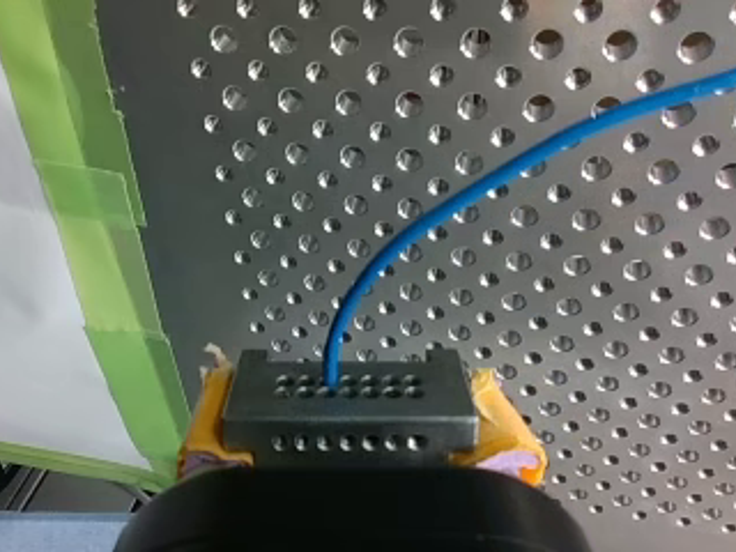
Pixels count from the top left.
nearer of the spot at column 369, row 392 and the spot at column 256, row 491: spot at column 256, row 491
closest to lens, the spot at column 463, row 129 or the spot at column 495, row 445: spot at column 495, row 445
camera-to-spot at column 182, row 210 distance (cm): 28
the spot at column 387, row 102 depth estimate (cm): 23
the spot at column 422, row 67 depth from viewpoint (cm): 22
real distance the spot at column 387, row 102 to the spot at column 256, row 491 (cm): 16
